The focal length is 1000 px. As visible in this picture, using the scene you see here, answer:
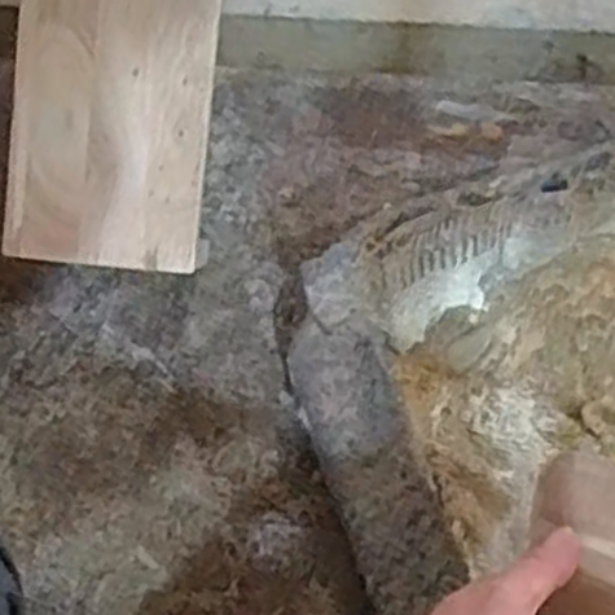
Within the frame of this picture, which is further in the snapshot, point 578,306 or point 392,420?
point 578,306

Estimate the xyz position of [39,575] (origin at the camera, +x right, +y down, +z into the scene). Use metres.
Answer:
(-0.179, 0.179, 0.656)

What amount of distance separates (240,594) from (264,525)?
5.0 cm

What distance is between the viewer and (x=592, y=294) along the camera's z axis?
74.0 centimetres

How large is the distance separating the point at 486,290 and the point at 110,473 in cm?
29.7

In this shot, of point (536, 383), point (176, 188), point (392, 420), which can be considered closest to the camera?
point (392, 420)

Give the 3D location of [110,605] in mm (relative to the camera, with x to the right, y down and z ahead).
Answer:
(-130, 197, 654)

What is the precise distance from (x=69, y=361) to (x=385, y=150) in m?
0.309

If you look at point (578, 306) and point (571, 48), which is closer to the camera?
point (571, 48)

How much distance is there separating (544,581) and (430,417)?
0.876 ft

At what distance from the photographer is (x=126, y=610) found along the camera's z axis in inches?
25.68

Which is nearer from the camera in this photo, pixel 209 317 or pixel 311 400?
pixel 311 400

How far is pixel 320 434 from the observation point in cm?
63.4

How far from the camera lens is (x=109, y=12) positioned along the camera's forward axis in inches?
25.19

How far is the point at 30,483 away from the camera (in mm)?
685

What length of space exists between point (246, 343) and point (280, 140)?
188 mm

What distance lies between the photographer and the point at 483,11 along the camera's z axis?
660mm

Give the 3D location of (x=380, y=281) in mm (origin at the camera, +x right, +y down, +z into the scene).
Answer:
(49, -18, 692)

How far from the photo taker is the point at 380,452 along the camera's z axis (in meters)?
0.596

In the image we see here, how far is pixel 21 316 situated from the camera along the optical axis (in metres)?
0.745

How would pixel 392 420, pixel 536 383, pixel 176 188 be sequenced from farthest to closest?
pixel 536 383 > pixel 176 188 > pixel 392 420

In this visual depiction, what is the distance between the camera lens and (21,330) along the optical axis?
74.2 cm

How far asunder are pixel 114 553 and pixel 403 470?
217mm
